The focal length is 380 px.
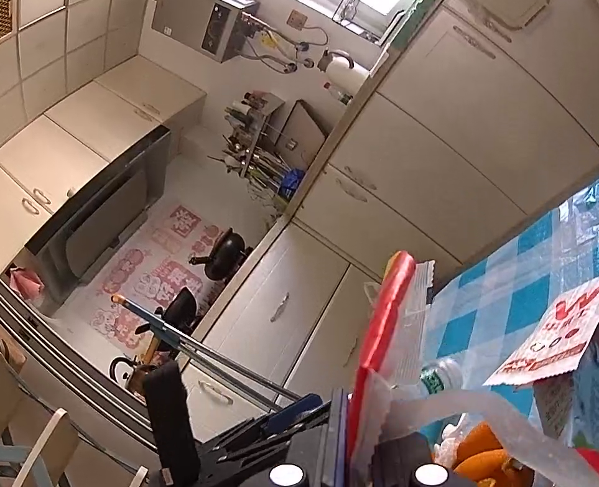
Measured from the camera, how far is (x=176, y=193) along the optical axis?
2.186 metres

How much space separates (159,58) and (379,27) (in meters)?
1.321

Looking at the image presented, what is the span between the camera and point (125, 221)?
6.265 ft

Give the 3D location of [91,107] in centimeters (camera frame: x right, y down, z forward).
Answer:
(-115.6, -78.2, 179.9)

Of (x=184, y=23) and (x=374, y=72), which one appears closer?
(x=374, y=72)

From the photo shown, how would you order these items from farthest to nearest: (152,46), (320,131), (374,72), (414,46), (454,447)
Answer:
(152,46) > (320,131) > (374,72) > (414,46) > (454,447)

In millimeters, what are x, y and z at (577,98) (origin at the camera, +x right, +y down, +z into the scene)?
(713, -433, 780)

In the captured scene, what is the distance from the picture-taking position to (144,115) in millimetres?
1877

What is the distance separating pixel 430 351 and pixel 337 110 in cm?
155.8

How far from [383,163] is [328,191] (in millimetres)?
279

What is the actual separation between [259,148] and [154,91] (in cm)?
73.5

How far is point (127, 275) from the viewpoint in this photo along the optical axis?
6.087 ft

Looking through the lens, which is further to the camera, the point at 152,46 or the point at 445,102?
the point at 152,46

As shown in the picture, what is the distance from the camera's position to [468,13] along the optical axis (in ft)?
2.663

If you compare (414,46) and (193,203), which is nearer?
(414,46)

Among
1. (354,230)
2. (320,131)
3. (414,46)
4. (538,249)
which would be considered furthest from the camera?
(320,131)

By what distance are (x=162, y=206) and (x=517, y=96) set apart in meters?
1.857

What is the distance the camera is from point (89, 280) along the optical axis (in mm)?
1765

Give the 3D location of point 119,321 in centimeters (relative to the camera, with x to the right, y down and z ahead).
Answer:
(-90.2, 34.6, 171.7)

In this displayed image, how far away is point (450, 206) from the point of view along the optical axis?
1266mm

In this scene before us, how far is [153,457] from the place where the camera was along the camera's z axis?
61.8 cm

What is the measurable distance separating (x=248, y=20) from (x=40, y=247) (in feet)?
4.366

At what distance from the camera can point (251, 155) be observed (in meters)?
2.077
